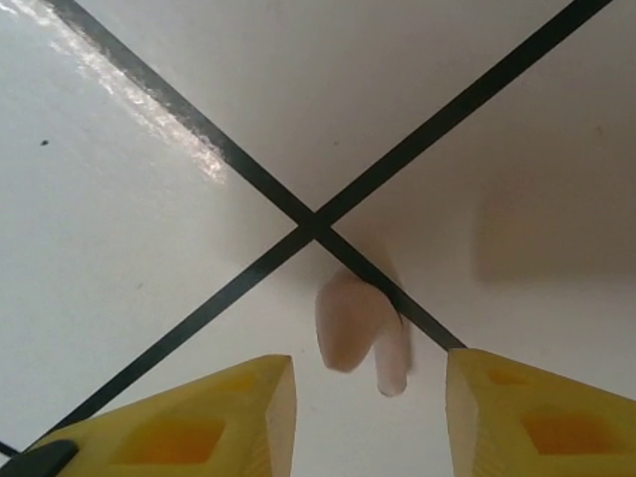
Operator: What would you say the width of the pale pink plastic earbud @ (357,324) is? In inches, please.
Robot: 0.6 in
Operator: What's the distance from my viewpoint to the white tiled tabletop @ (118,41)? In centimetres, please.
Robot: 8.6 cm
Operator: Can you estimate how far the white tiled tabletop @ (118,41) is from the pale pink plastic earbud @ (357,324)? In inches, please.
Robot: 2.5 in
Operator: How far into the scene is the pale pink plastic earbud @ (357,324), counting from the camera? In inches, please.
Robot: 4.0 in
